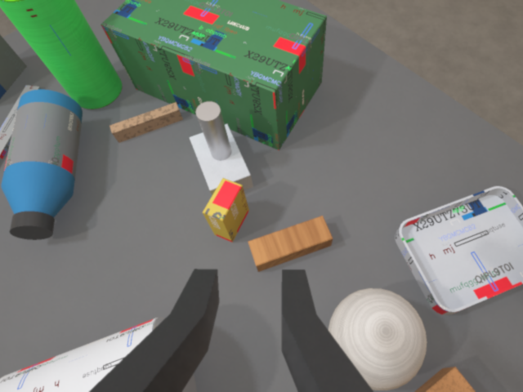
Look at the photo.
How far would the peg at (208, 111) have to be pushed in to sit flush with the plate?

about 5.8cm

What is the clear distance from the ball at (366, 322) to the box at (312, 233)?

about 5.0cm

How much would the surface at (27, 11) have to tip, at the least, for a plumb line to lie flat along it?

about 0 degrees

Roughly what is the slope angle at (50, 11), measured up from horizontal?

about 90 degrees

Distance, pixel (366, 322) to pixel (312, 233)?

about 9.4cm

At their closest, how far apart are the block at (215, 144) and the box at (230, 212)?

about 0.9cm

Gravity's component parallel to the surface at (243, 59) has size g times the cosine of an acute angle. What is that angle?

about 90 degrees

